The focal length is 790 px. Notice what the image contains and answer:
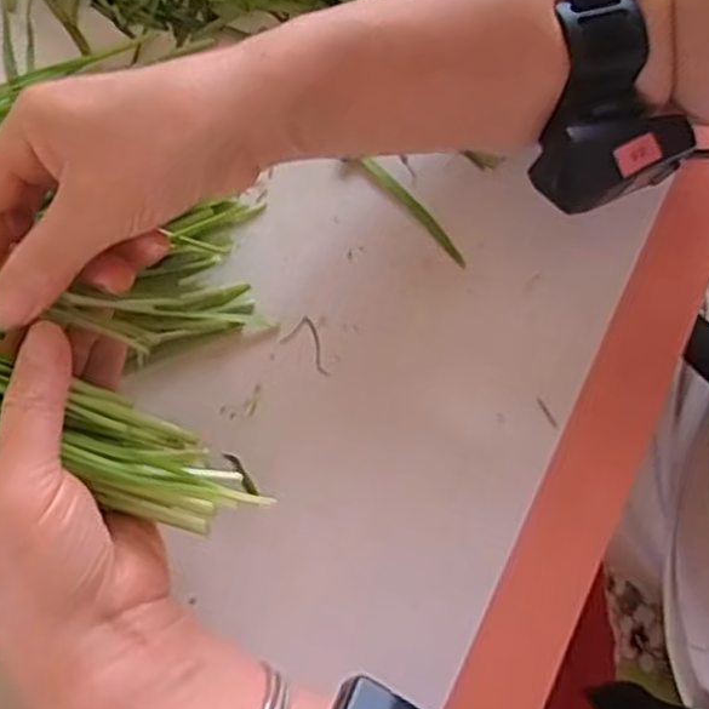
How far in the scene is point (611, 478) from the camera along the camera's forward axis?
36.0 cm

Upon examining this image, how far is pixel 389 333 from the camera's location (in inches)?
14.85

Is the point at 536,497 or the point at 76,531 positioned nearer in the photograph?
the point at 76,531

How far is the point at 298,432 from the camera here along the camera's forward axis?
0.371 metres

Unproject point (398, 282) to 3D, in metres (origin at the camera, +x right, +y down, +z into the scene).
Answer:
(0.020, -0.036, 0.382)

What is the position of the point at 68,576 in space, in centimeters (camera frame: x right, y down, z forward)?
(-9.2, 6.8, 27.1)

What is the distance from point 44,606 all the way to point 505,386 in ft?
0.676

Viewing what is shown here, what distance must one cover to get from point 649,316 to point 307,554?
0.181 meters

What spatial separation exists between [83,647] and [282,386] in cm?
13.5

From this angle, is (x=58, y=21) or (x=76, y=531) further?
(x=58, y=21)

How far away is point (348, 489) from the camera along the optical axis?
36.9cm

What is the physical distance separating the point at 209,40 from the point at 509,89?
0.620 feet

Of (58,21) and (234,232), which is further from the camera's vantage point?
(58,21)

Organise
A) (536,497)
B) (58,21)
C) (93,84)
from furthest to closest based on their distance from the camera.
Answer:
1. (58,21)
2. (536,497)
3. (93,84)

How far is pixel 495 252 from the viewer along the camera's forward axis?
384mm

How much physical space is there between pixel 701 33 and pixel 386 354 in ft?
0.633

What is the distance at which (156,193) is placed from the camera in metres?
0.269

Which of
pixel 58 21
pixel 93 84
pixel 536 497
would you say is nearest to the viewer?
pixel 93 84

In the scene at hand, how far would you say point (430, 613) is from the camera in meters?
0.357

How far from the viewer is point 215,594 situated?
35.3 cm

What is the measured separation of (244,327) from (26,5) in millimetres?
244

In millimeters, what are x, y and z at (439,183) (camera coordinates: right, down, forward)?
(42, -87, 391)

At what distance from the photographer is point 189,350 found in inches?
14.56
